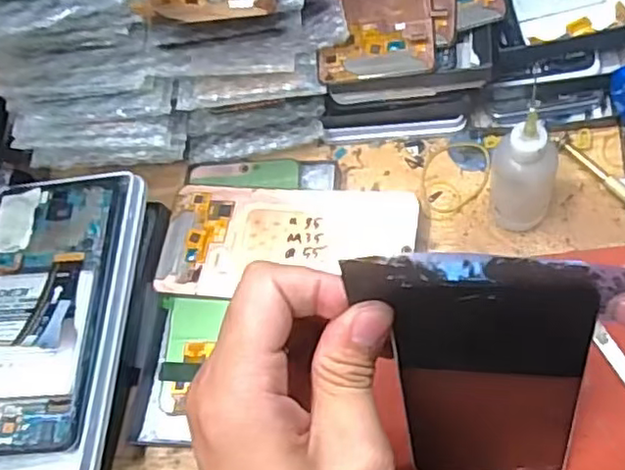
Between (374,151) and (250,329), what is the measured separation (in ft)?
0.776

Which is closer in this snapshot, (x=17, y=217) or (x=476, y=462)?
(x=476, y=462)

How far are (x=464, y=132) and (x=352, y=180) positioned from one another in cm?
8.2

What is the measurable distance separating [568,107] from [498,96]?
0.157ft

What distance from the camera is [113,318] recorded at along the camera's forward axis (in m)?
0.383

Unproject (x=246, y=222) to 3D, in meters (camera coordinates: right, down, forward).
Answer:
(-0.038, -0.009, 0.410)

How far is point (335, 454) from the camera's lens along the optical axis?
0.725 ft

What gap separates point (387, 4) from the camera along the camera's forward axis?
37.7cm

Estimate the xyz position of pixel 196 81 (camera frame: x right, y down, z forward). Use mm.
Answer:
(-66, -92, 395)

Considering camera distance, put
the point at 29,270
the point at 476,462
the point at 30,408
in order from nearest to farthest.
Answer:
the point at 476,462 < the point at 30,408 < the point at 29,270

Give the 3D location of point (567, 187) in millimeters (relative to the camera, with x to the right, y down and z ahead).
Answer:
(164, -30, 383)

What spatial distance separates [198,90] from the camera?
395 millimetres

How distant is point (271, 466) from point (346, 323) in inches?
2.08

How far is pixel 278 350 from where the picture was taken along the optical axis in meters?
0.226

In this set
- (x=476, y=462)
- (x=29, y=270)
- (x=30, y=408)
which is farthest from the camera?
(x=29, y=270)

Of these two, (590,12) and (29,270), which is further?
(29,270)

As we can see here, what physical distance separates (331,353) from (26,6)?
245 millimetres

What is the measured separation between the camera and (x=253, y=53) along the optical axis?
1.193 feet

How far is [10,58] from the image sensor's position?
38.7cm

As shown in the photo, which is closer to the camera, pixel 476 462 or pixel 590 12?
pixel 476 462

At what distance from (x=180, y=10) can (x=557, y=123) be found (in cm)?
24.2

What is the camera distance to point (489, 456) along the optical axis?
0.319 m

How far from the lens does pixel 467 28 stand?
36.0 centimetres
